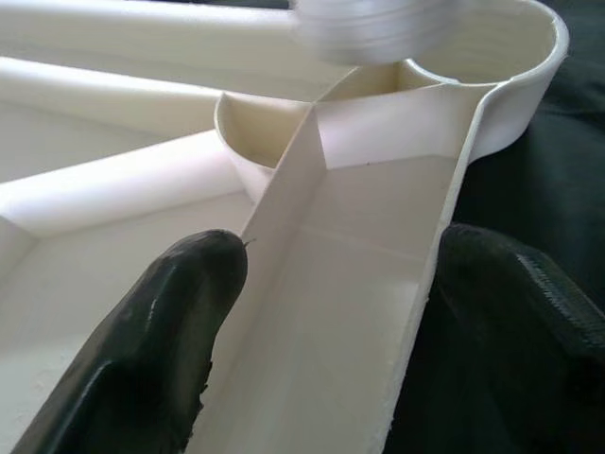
- So how far away from us is the spot at pixel x=173, y=258 in this picture?
- about 7.4 cm
- What distance separates the spot at pixel x=560, y=186 from the camera?
- about 17.5 cm
- How far does the camera sit from the spot at pixel x=302, y=245?
- about 17.1 cm
